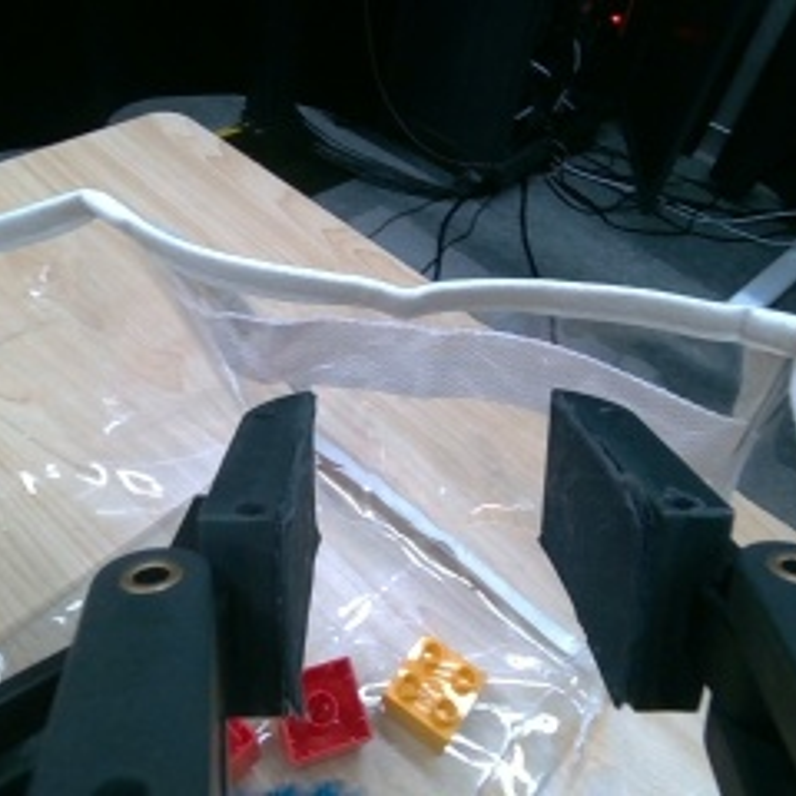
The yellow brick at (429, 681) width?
3.2 cm
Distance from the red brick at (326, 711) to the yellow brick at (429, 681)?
4.3 cm
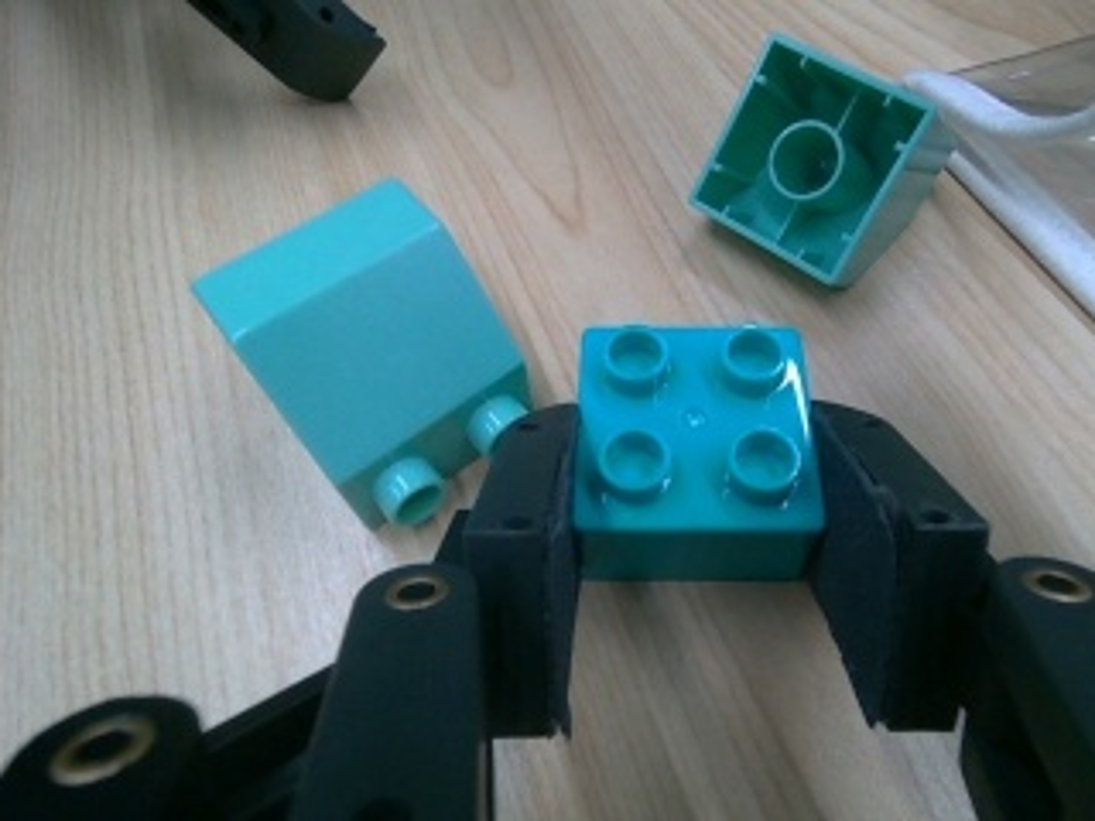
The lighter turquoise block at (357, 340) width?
3.1 cm
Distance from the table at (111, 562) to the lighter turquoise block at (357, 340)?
5.3 cm
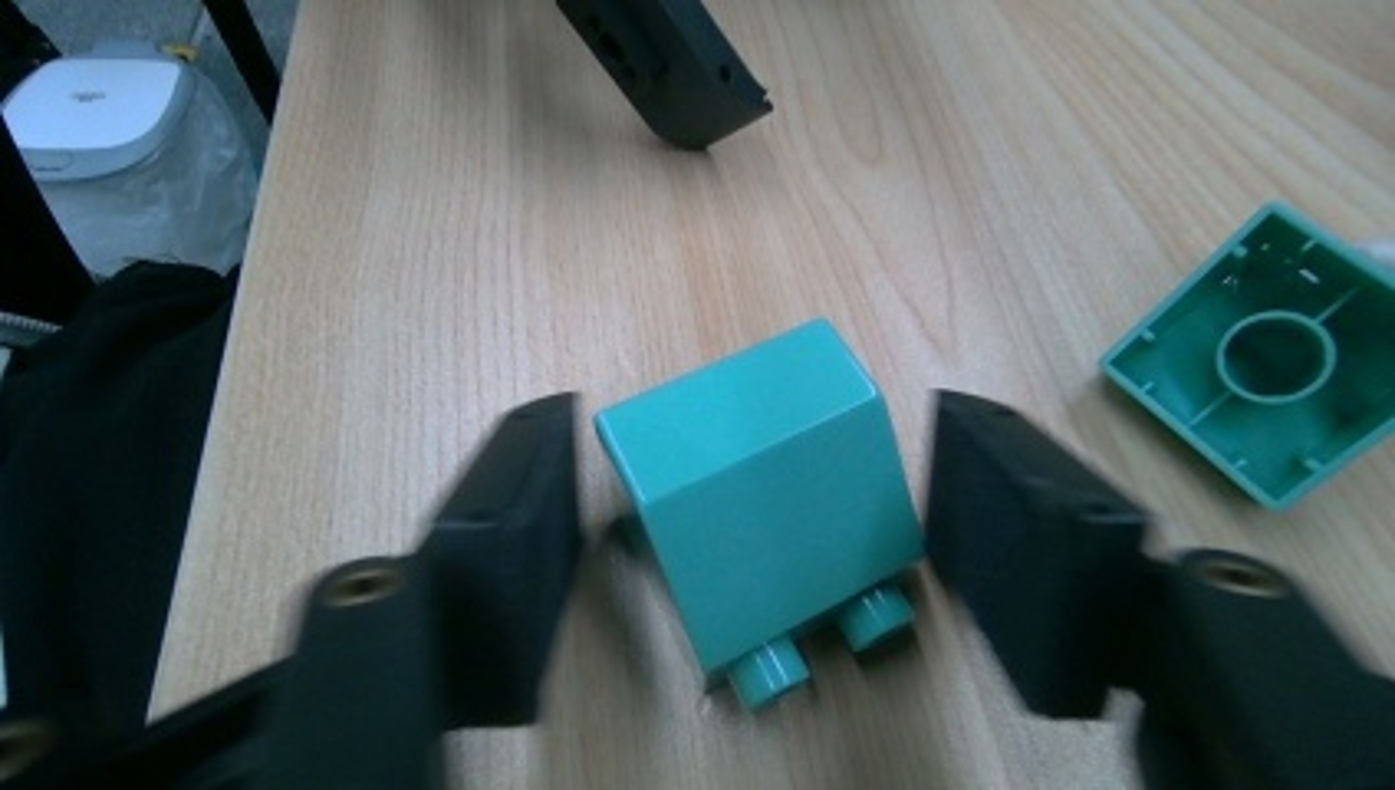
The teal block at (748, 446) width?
3.1 cm
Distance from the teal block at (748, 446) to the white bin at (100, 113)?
96.3 cm
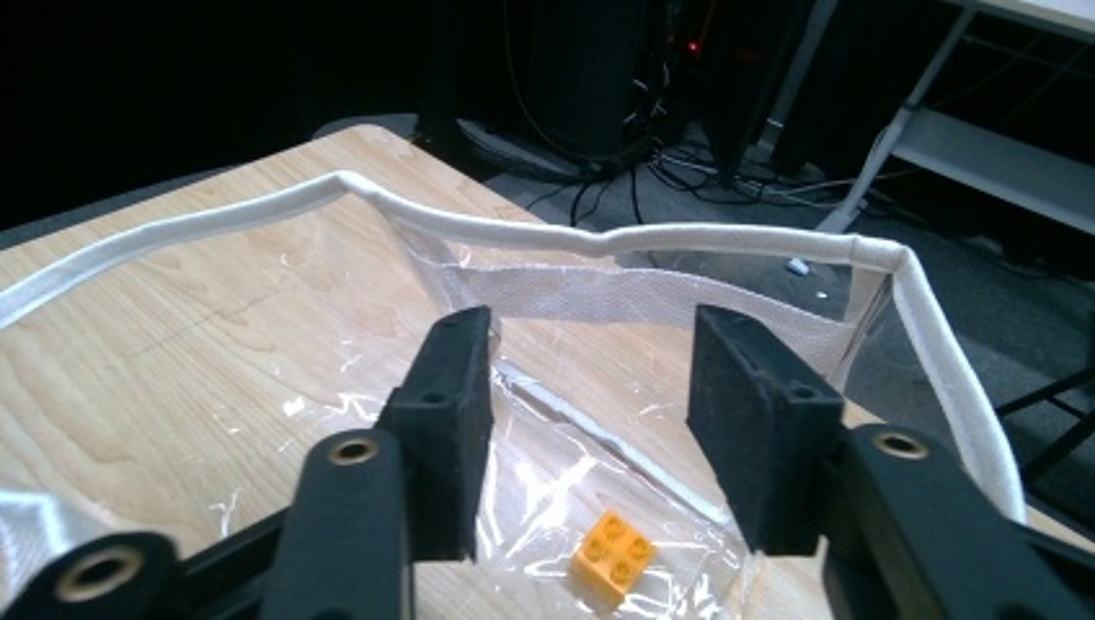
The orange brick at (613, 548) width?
3.1 cm
